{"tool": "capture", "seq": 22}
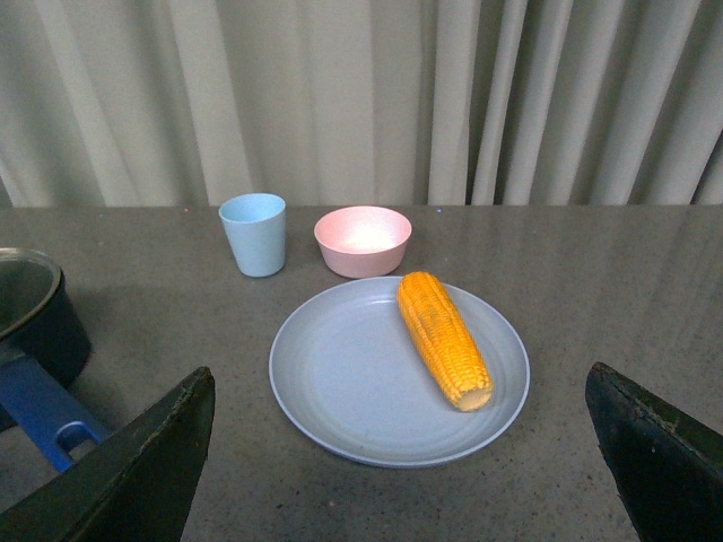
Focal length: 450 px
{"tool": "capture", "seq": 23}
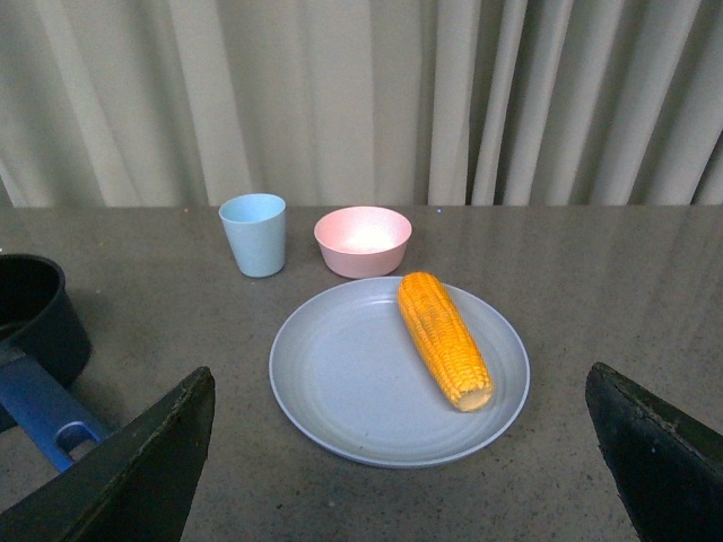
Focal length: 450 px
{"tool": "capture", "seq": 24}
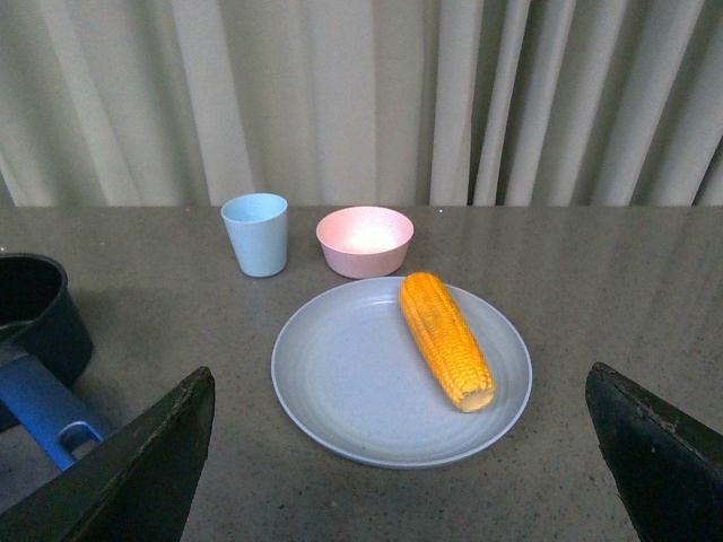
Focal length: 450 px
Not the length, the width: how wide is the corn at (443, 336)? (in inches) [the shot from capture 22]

It measures about 1.9 inches.

